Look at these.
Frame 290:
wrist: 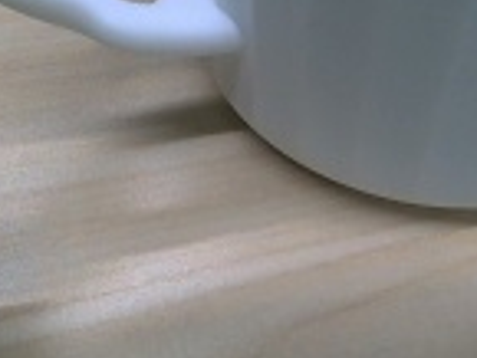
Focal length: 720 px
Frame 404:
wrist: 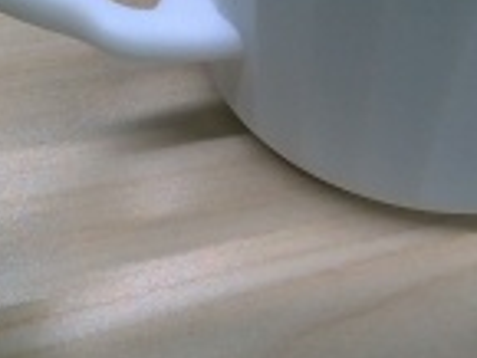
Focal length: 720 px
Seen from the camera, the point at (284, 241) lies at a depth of 114 millimeters.
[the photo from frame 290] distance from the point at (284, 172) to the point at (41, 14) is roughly 48 millimeters
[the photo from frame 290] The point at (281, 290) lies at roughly 110 millimeters from the camera.
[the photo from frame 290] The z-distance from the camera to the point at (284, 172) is 123 millimeters.
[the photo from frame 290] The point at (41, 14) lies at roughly 97 millimeters from the camera.
